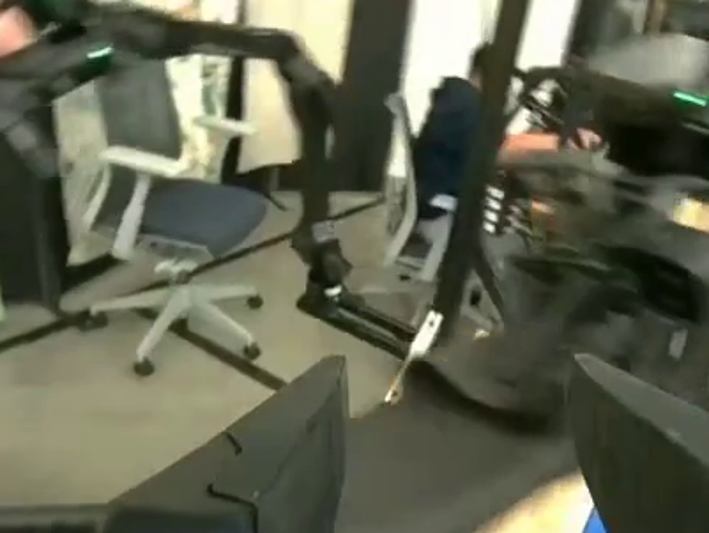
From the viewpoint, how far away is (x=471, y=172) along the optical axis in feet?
2.631

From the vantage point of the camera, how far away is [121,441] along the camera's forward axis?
6.168 feet

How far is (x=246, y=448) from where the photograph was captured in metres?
0.070

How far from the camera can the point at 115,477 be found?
1.750 m

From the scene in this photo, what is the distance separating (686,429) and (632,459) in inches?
0.42

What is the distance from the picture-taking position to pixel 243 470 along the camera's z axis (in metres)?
0.065

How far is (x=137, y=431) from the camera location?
1.924 m

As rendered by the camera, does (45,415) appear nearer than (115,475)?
No

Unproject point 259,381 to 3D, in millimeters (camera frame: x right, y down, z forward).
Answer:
(-353, 435, 2216)

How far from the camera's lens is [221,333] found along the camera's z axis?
2.457 meters

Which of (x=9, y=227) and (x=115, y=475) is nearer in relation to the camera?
(x=115, y=475)

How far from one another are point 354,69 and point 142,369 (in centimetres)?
229.6

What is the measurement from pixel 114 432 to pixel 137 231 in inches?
26.24

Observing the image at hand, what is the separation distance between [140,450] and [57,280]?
3.019 ft

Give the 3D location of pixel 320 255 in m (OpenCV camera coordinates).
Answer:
(-0.056, -0.018, 1.031)

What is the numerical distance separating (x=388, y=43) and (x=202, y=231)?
209.7cm

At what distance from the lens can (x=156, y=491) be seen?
63mm

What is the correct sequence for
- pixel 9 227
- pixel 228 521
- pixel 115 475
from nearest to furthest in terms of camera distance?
pixel 228 521 < pixel 115 475 < pixel 9 227

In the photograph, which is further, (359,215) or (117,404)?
(359,215)

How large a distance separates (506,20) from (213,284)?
7.093ft

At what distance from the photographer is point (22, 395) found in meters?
2.021

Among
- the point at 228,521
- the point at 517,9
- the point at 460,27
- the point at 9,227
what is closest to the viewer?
the point at 228,521

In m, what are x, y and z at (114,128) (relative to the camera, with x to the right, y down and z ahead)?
(-0.811, -0.469, 2.065)
